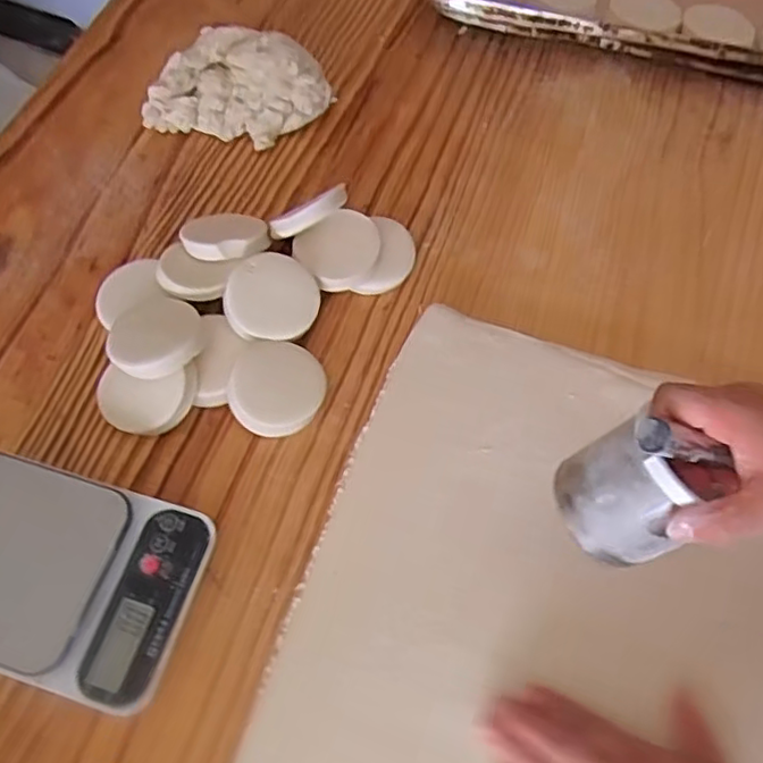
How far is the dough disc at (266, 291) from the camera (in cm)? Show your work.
Opposite edges: (222, 296), (320, 296)
Real size ~ 7.9 cm
Size in pixels = 320 - 222 = 98 px
Focal length ~ 700 px
Distance from the camera = focal length * real size / size in pixels = 700 * 7.9 / 98 = 56.4 cm
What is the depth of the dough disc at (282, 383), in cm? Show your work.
Opposite edges: (226, 389), (326, 389)
Real size ~ 7.9 cm
Size in pixels = 326 - 226 = 100 px
Distance from the camera = focal length * real size / size in pixels = 700 * 7.9 / 100 = 55.3 cm
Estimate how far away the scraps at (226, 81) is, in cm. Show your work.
Opposite edges: (161, 69), (334, 100)
Real size ~ 16.9 cm
Size in pixels = sqrt((334 - 161)**2 + (100 - 69)**2) = 176 px
Distance from the camera = focal length * real size / size in pixels = 700 * 16.9 / 176 = 67.2 cm
